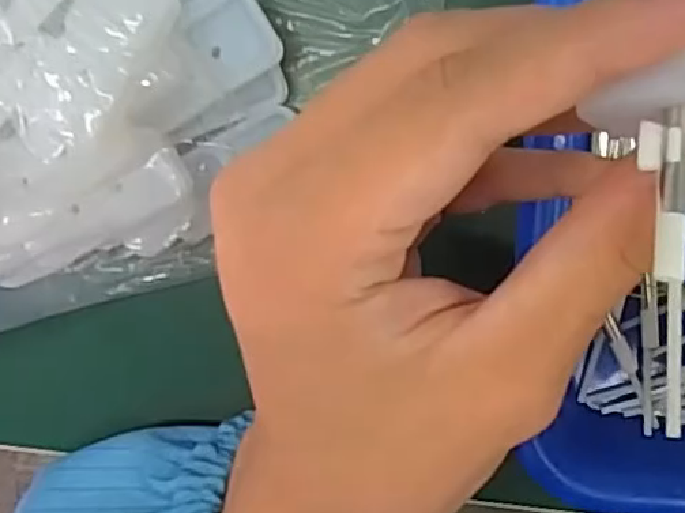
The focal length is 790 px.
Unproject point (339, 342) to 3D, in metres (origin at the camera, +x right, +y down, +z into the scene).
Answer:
(0.001, 0.015, 0.145)

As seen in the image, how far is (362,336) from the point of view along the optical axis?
0.14 metres

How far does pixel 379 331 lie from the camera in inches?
5.76

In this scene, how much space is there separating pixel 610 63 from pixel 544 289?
0.143 ft

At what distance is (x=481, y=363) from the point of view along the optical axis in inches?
5.76

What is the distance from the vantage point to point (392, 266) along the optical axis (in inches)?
5.70

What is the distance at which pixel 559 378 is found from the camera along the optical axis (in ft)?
0.48

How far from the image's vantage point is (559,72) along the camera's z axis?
0.12 meters

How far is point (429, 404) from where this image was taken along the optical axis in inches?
5.93

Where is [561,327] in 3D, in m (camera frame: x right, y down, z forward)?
(0.041, 0.013, 0.142)

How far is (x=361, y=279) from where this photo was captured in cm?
14.1

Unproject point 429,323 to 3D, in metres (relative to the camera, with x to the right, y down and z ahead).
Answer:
(0.017, 0.012, 0.151)

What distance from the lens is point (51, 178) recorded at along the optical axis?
8.75 inches
